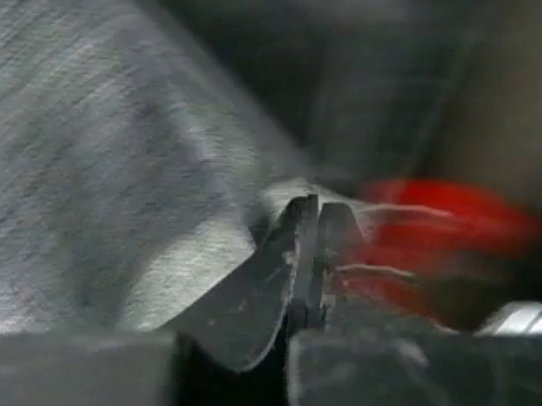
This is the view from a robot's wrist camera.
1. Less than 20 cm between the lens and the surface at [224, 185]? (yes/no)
Yes.
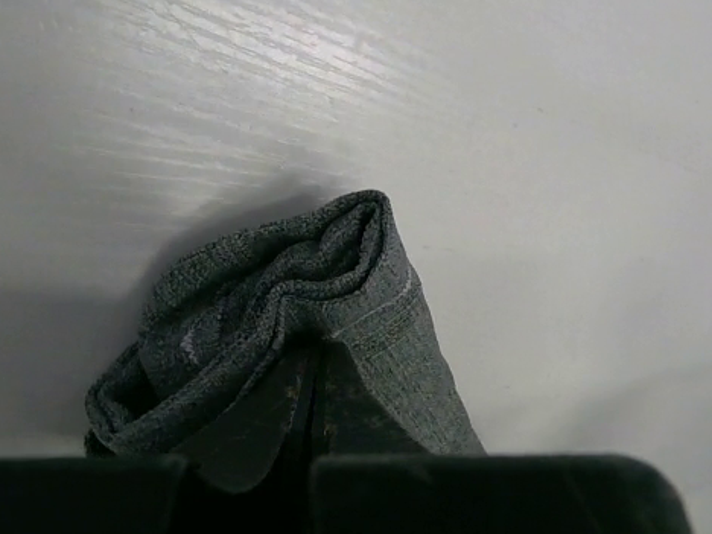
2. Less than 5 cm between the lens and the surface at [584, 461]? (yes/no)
Yes.
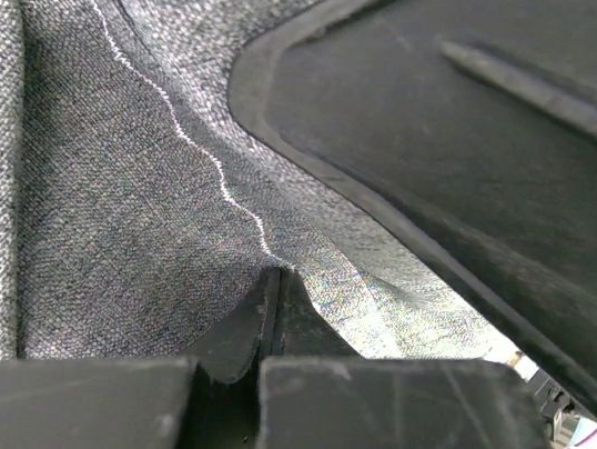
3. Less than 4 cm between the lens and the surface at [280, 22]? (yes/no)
No.
